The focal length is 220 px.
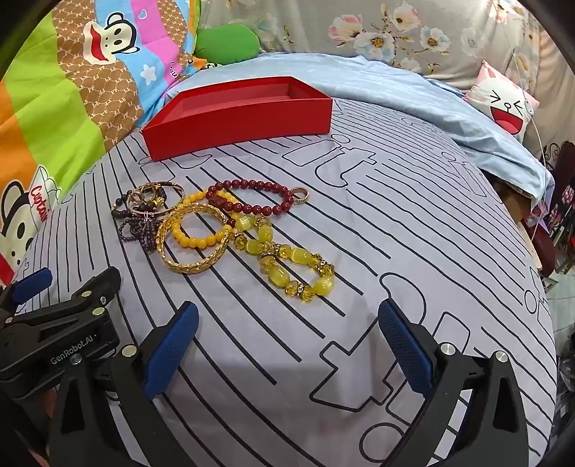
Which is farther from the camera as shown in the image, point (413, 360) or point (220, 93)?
point (220, 93)

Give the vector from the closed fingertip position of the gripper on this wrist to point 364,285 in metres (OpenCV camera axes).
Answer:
(0.047, -0.009, 0.004)

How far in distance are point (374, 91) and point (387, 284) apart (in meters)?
0.47

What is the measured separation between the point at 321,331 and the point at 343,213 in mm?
96

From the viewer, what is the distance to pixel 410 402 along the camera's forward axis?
0.275ft

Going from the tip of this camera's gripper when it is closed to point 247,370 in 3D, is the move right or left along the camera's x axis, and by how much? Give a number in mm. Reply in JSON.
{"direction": "left", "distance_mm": 23}

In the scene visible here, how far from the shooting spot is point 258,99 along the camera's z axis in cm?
39.5

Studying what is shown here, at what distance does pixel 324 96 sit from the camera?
0.816 feet

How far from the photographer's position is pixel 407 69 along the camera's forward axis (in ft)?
2.64

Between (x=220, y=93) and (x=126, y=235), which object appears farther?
(x=220, y=93)

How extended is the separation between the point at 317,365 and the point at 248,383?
0.120 feet

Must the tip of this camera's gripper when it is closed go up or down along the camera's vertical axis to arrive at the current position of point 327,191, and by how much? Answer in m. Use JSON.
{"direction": "up", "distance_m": 0.081}

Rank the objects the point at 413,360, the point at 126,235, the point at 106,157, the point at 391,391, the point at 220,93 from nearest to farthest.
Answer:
the point at 413,360, the point at 391,391, the point at 126,235, the point at 106,157, the point at 220,93

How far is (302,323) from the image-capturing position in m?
0.12

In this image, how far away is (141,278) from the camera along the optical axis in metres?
0.14

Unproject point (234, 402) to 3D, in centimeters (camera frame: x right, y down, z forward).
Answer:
(-2.8, 8.2, 8.9)

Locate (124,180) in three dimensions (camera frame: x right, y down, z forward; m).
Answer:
(-0.210, -0.079, 0.220)

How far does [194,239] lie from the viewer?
153mm

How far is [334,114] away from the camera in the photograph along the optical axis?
0.33 metres

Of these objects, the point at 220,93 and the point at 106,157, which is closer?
the point at 106,157

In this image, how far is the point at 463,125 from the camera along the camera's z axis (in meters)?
0.36

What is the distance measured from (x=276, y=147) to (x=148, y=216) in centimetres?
16.0

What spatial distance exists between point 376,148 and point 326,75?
402 mm

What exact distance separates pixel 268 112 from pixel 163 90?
0.45m

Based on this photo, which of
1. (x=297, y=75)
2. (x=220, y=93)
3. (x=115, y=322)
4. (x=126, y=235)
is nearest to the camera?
(x=115, y=322)

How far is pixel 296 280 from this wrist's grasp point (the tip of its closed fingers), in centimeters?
1.6

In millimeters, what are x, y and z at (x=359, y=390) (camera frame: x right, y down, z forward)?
(37, 77, 92)
